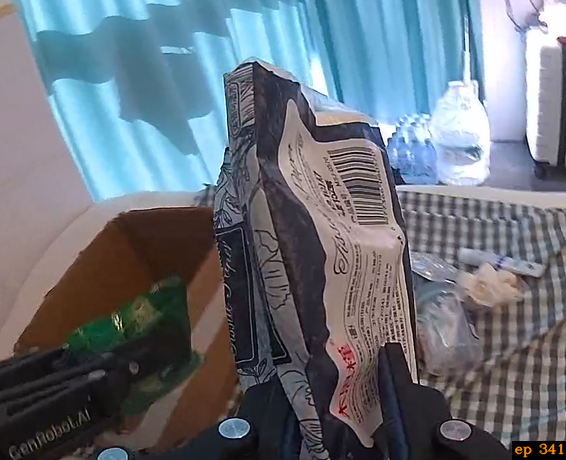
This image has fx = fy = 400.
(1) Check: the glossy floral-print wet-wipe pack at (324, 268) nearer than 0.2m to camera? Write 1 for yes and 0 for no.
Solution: 1
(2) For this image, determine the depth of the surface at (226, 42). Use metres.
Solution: 1.395m
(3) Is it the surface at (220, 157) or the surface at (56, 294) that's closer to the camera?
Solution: the surface at (56, 294)
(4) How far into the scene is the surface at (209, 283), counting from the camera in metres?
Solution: 0.399m
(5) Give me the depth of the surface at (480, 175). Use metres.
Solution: 1.600m
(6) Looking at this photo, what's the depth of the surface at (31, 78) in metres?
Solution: 0.742m
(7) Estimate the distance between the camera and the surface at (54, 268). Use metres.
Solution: 0.767m
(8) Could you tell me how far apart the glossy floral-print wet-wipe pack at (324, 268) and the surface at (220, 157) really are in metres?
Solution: 1.383m
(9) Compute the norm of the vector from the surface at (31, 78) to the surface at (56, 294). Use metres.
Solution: 0.587m
